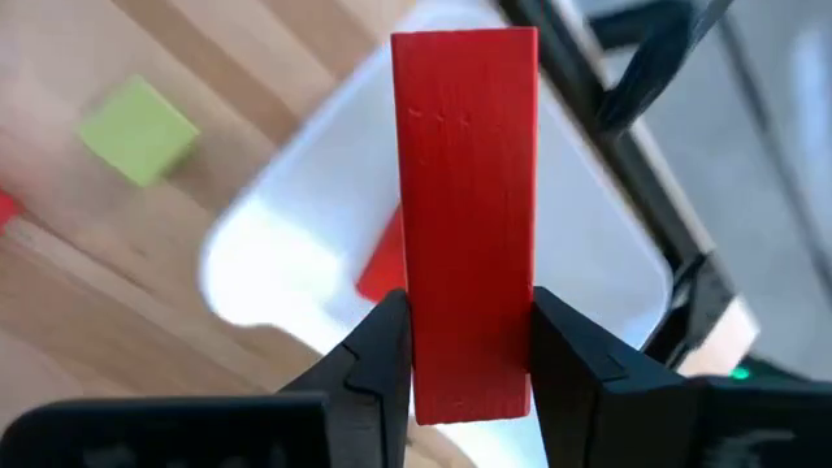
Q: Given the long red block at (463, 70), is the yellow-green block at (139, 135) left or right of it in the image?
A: left
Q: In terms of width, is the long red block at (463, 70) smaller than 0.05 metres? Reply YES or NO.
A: YES
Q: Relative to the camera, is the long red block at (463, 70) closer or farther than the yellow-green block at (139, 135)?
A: closer
